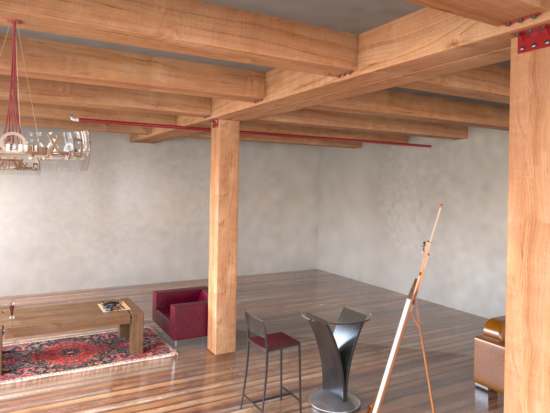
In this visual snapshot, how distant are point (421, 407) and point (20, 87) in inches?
211

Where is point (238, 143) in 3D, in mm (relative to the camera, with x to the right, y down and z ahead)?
(-483, -541, 6342)

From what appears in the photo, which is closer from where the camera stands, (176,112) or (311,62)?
(311,62)

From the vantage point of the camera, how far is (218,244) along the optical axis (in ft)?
20.4

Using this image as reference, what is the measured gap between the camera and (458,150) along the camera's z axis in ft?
28.8

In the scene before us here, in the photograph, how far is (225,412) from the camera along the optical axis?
4672 millimetres

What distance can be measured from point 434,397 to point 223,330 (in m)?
2.69

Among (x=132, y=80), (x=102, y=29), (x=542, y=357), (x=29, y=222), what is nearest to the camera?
(x=542, y=357)

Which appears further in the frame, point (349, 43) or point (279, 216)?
point (279, 216)

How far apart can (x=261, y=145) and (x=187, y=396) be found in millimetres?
7530

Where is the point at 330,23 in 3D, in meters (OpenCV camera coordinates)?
(0.39, -1.13, 3.35)

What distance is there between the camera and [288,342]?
4.62 metres

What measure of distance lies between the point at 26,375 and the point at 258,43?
4.70 meters

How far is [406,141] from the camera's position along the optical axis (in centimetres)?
983

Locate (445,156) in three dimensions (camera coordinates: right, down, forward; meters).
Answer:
(3.23, -0.52, 9.02)

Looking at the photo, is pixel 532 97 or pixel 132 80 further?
pixel 132 80

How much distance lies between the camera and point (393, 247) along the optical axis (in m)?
10.2

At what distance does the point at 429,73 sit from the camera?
3.47m

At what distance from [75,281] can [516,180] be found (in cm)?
917

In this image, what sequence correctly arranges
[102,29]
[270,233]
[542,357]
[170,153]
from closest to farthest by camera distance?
[542,357]
[102,29]
[170,153]
[270,233]

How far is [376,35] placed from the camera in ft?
11.2

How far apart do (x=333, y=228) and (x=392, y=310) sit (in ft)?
12.1

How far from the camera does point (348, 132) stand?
9.09 metres
